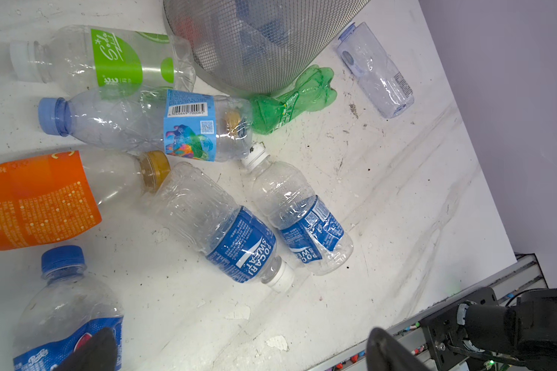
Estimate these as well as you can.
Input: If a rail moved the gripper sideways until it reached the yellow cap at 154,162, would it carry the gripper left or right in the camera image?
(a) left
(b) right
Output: (a)
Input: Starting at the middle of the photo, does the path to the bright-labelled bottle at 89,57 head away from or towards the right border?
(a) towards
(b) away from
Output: (b)
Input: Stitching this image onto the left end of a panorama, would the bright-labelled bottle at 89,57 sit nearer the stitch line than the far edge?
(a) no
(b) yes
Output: (a)
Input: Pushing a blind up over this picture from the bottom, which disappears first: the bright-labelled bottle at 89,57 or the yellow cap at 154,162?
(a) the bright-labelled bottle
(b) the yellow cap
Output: (b)
